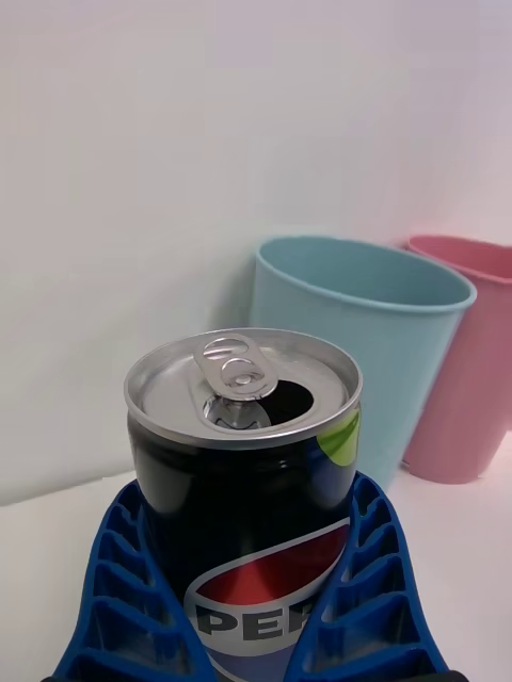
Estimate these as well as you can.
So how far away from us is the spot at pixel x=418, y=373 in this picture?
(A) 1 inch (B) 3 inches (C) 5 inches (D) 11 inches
D
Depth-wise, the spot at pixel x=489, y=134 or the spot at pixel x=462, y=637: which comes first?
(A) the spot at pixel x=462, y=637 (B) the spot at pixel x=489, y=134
A
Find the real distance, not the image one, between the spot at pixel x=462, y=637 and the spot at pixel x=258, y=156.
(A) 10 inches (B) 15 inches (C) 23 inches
B
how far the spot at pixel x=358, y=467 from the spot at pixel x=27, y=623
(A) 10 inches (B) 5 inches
A
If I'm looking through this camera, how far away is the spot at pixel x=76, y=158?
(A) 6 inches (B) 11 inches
B
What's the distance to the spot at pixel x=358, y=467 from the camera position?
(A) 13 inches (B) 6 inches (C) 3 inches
A
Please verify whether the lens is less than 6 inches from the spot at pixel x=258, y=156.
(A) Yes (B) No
B
